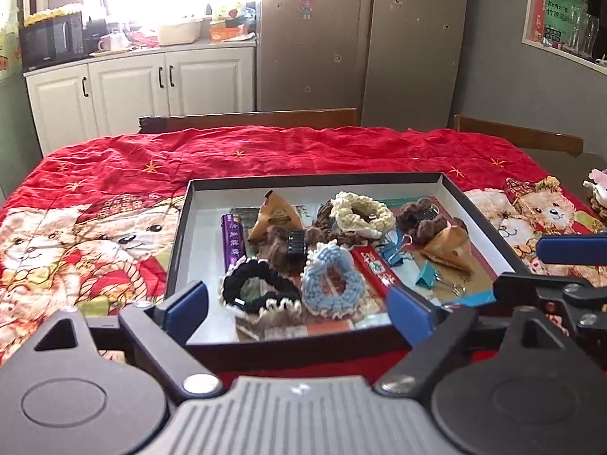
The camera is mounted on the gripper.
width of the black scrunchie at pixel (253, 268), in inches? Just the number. 2.1
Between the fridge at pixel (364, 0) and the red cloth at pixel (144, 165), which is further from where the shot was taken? fridge
